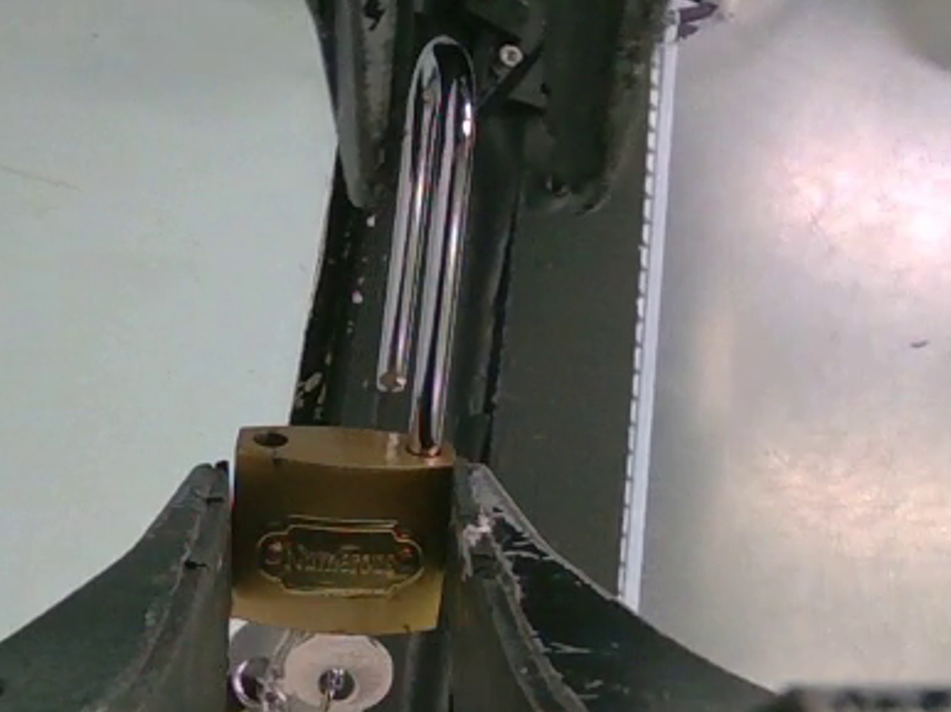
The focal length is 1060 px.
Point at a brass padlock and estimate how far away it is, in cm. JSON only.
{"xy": [336, 491], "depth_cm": 13.8}
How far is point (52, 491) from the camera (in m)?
0.357
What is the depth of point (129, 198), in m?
0.392
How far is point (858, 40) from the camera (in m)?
0.514
